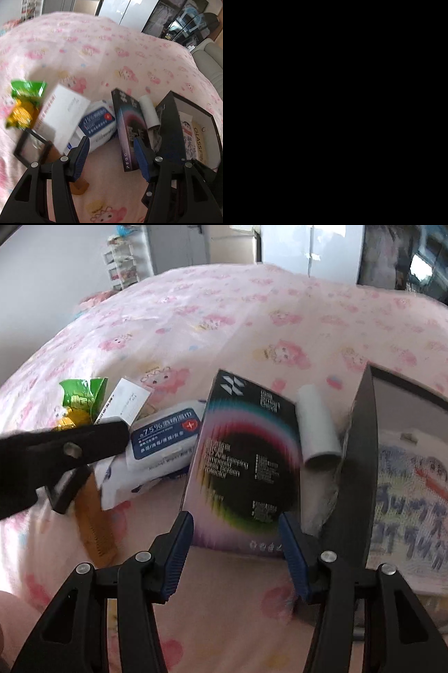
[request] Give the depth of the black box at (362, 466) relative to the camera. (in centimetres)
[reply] 12.7 centimeters.
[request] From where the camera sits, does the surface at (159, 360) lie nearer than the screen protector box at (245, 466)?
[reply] No.
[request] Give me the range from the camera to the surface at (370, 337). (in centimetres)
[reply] 38.2 centimeters.
